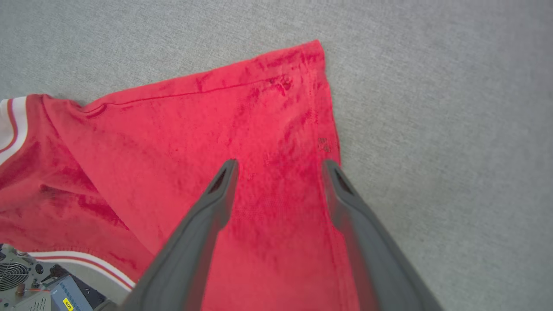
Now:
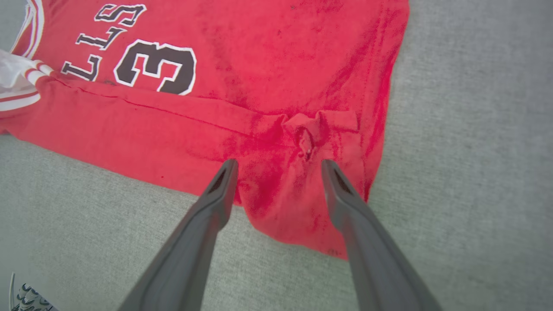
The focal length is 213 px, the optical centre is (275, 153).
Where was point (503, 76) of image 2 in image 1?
[462, 195]
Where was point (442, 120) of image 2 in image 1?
[411, 218]
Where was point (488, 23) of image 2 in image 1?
[470, 149]
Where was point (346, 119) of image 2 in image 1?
hidden
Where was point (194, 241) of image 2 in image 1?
on the gripper
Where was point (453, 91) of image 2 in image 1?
[425, 199]
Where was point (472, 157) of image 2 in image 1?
[421, 246]
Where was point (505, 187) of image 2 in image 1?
[434, 268]
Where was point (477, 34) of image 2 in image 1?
[458, 156]
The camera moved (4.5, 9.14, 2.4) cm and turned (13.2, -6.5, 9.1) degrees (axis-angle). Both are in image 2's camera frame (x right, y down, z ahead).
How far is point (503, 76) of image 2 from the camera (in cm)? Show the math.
In image 1: (462, 195)
Lens distortion: too large to triangulate
Estimated depth: about 12.1 cm
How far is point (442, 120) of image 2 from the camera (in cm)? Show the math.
In image 1: (411, 218)
Lens distortion: small
Corrected for the turn = (411, 218) rotated by (-13.2, 6.5, -9.1) degrees = (479, 256)
Parallax in y = 256 - 120 = 136 px
Pixels from centre = 256 - 153 = 103 px
Depth = (focal length * move down - pixels from centre * move ahead) / parallax = (213 * 9.14 - 103 * 2.4) / 136 = (1946.82 - 247.2) / 136 = 1699.62 / 136 = 12.5 cm
